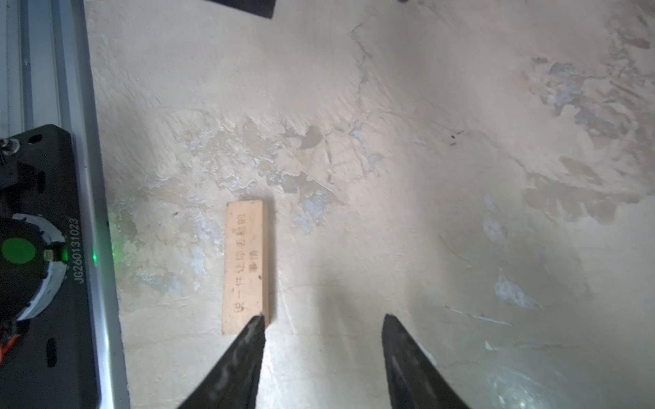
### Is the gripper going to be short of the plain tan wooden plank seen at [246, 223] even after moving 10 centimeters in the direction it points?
No.

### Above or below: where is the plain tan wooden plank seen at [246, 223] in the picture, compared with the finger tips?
Above.

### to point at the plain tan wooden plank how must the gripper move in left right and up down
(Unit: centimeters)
4.7 to the left, then 0.9 up

